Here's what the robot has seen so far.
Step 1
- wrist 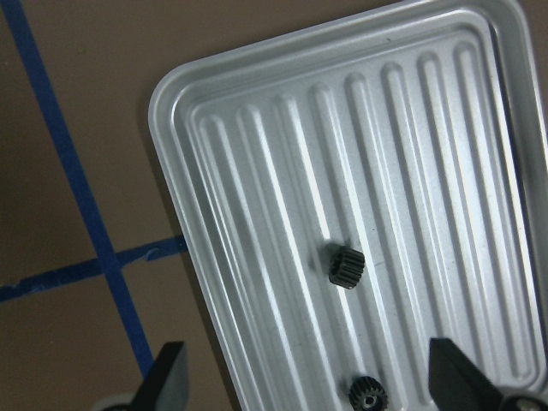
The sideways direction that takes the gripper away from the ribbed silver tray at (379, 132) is left.
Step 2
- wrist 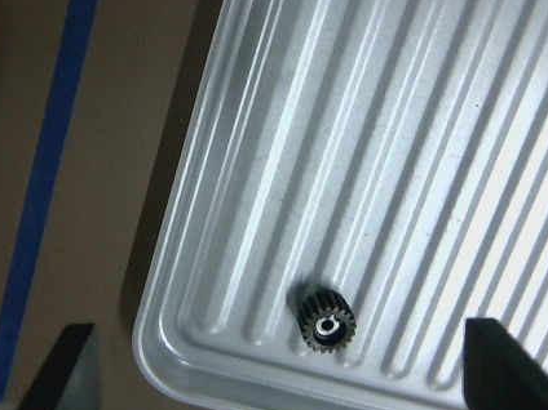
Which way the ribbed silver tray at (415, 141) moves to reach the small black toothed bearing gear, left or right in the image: left.
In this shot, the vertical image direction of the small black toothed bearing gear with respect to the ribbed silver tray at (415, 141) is down.
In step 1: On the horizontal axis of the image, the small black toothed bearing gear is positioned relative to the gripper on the right.
